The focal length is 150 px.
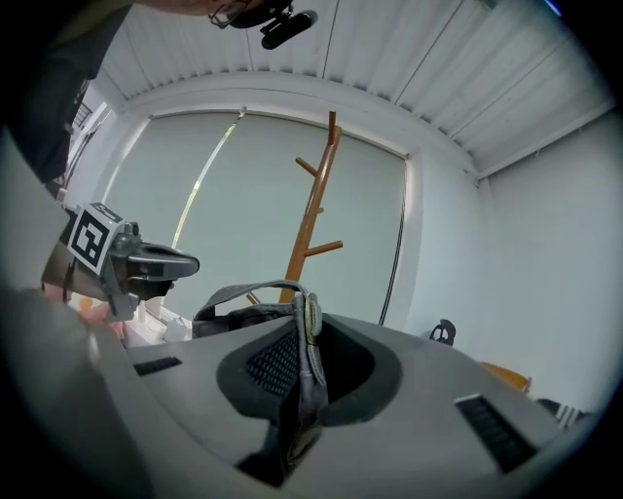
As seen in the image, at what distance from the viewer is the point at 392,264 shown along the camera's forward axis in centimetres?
117.1

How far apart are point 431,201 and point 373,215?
570 millimetres

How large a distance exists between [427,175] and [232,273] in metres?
1.919

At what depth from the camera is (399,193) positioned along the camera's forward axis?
4.241 feet

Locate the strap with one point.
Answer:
(306,335)

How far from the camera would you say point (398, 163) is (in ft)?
4.459

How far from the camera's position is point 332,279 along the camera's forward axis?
1.107 meters

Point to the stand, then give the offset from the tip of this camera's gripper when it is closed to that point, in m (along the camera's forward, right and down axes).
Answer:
[314,214], offset (0.249, 0.014, -0.125)

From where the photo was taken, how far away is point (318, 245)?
3.722 ft

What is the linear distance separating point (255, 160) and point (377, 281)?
149.3 cm

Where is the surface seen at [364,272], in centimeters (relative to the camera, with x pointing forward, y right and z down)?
(113.9, 42.4, 22.8)

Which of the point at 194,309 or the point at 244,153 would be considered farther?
the point at 244,153

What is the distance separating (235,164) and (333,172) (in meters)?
0.899

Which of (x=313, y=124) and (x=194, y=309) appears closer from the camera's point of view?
(x=194, y=309)

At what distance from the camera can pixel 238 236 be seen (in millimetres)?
1068

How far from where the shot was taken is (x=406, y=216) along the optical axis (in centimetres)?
123.3

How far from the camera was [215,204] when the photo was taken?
108.2 centimetres

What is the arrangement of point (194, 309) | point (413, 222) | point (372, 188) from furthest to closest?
point (372, 188) > point (413, 222) > point (194, 309)

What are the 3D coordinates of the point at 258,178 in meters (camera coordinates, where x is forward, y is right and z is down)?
(1.155, -0.456, -0.556)
